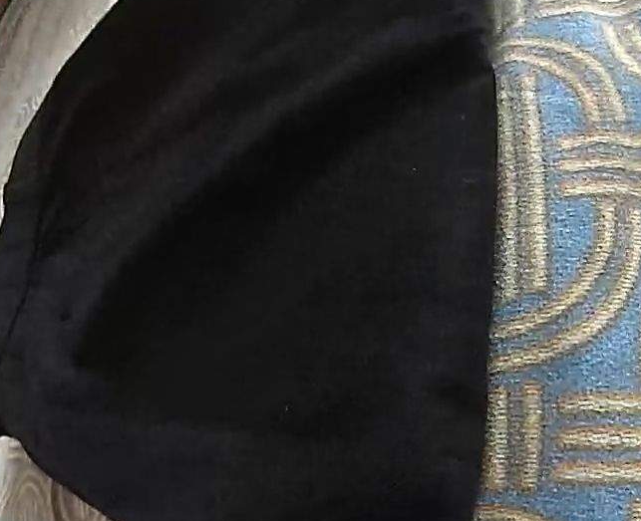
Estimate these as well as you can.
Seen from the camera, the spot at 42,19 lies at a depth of 65 centimetres.
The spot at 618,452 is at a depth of 11 centimetres.
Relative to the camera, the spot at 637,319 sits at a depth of 11 centimetres.
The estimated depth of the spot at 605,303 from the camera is 12 centimetres.
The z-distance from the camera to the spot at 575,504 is 11 centimetres.
